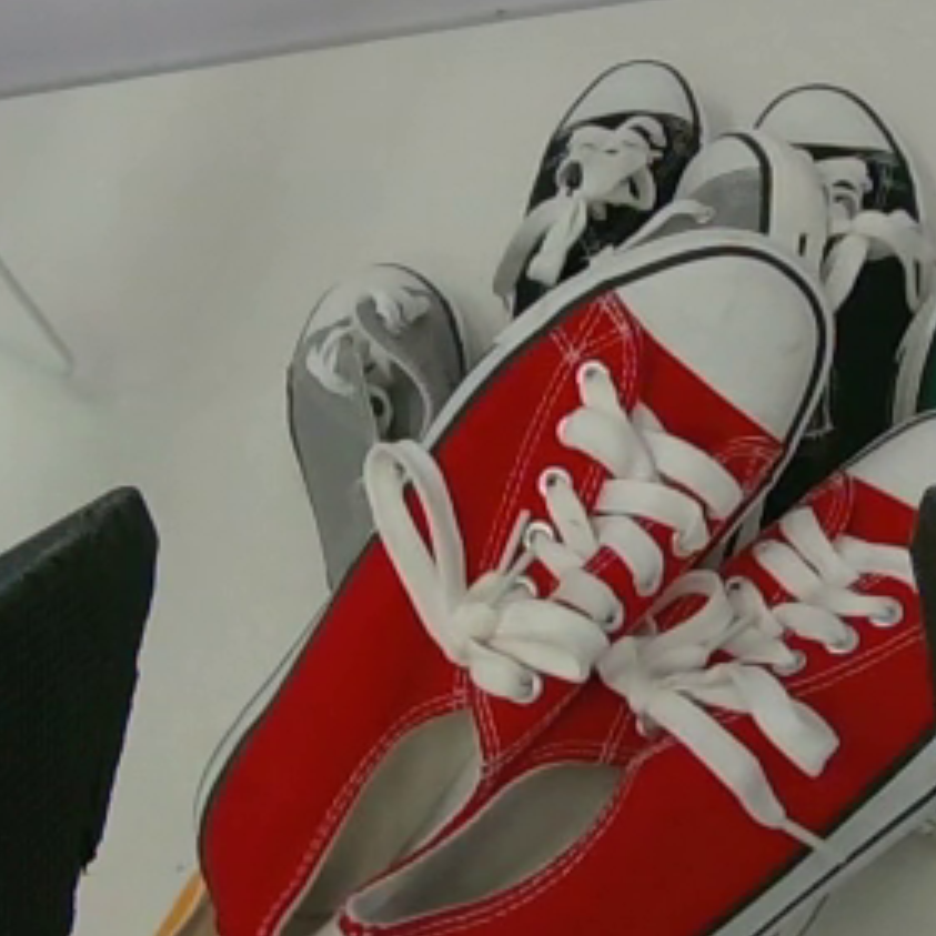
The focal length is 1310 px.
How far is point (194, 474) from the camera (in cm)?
59.2
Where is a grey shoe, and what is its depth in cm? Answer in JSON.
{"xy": [381, 348], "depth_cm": 46.8}
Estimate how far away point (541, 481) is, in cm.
37.1
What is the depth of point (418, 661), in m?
0.360
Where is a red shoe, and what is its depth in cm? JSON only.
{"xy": [624, 421], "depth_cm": 36.7}
